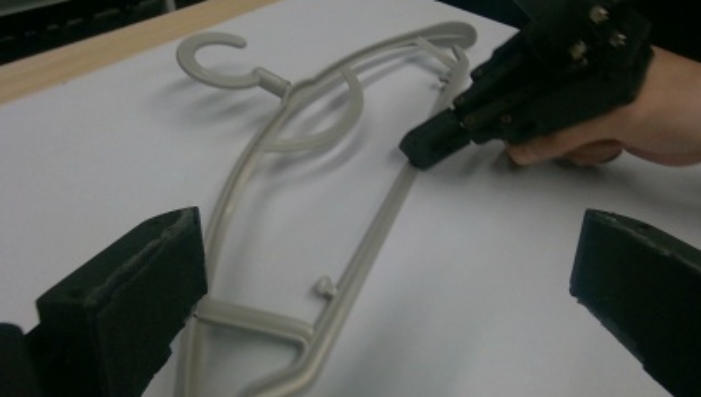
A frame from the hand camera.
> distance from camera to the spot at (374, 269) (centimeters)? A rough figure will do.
About 20 cm.
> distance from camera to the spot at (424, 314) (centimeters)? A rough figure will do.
About 19 cm.
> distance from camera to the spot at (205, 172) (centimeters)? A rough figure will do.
About 24 cm.
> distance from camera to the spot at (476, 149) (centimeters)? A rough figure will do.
About 28 cm.
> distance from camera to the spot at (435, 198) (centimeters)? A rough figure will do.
About 24 cm.
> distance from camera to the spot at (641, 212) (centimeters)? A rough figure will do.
About 25 cm.
